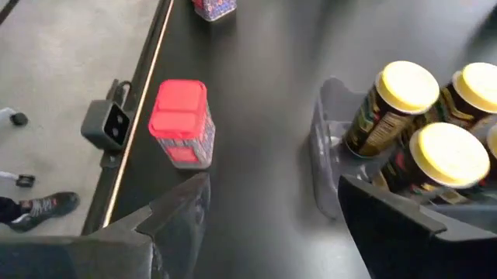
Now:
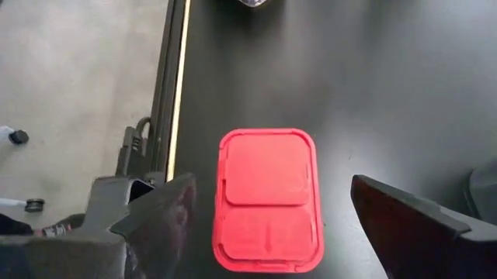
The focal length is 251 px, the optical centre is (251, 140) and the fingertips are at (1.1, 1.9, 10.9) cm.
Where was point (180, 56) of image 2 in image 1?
[157, 47]
